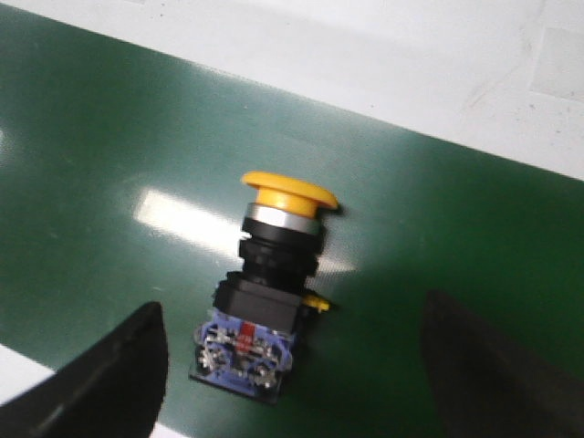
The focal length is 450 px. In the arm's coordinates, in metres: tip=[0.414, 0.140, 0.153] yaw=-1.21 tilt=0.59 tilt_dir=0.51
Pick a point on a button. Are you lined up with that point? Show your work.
Button: at (265, 292)
Spot straight below the gripper: (317, 324)
Error right in the image ≈ -0.016 m
Error up in the image ≈ 0.012 m
Image right, in the arm's axes = (cos(yaw), sin(yaw)) = (cos(-1.21), sin(-1.21)) = (0.353, -0.936)
Image up, in the arm's axes = (-sin(yaw), cos(yaw)) = (0.936, 0.353)
Move = error right × image right + error up × image up = -0.016 × (0.353, -0.936) + 0.012 × (0.936, 0.353) = (0.006, 0.019) m
Target = tip + move = (0.414, 0.140) + (0.006, 0.019) = (0.420, 0.159) m
Distance to move = √(0.006² + 0.019²) = 0.01992 m
Lined up (within 0.02 m)? 0.01992 < 0.02, so yes
